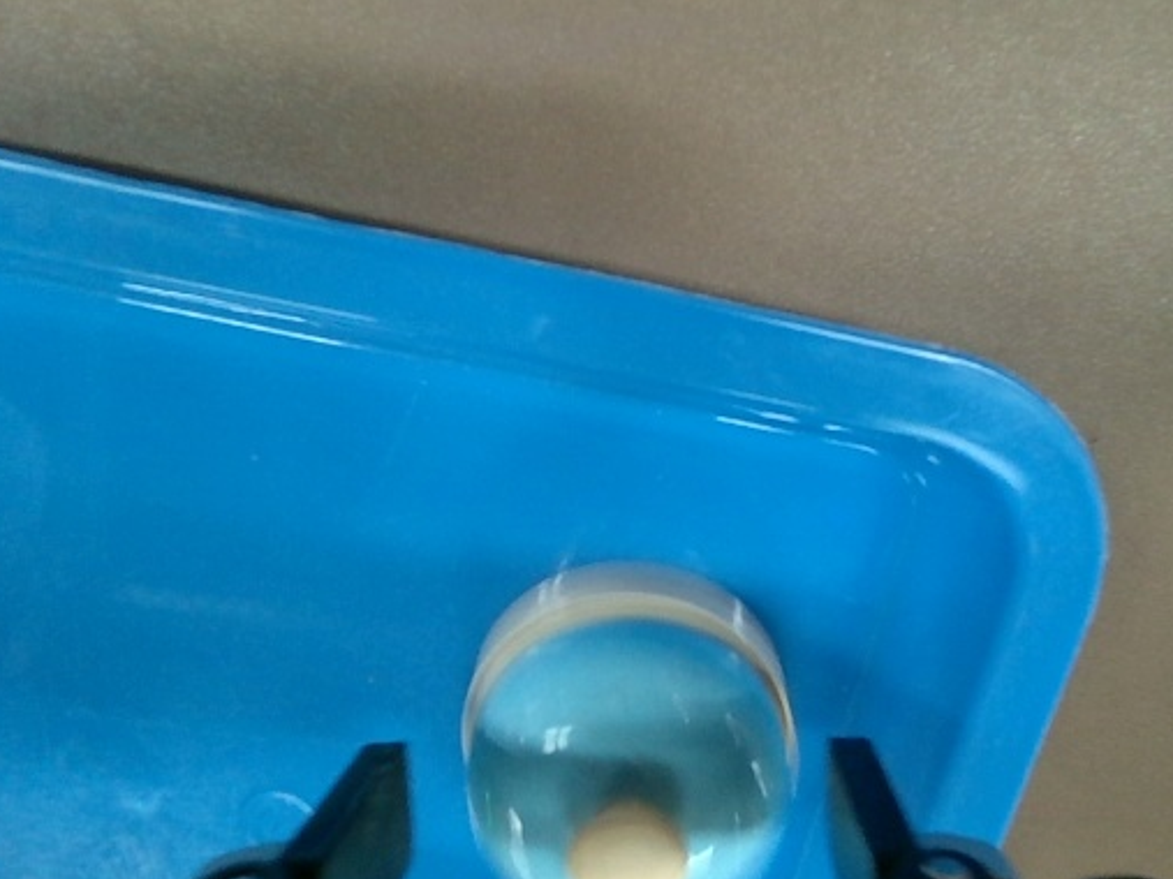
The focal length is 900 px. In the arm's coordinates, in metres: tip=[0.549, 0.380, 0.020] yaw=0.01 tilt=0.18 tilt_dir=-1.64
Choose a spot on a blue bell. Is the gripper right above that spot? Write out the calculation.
Blue bell: at (630, 757)
Spot straight below the gripper: (617, 771)
Offset right in the image ≈ 0.003 m
Offset up in the image ≈ 0.012 m
Image right, in the arm's axes = (cos(yaw), sin(yaw)) = (cos(0.01), sin(0.01)) = (1.000, 0.010)
Image up, in the arm's axes = (-sin(yaw), cos(yaw)) = (-0.010, 1.000)
Move = offset right · image right + offset up · image up = 0.003 · (1.000, 0.010) + 0.012 · (-0.010, 1.000) = (0.003, 0.012) m
New position = tip + move = (0.549, 0.380) + (0.003, 0.012) = (0.552, 0.392) m
Distance to move = √(0.003² + 0.012²) = 0.012 m
Lined up (within 0.02 m)? 0.012 < 0.02, so yes
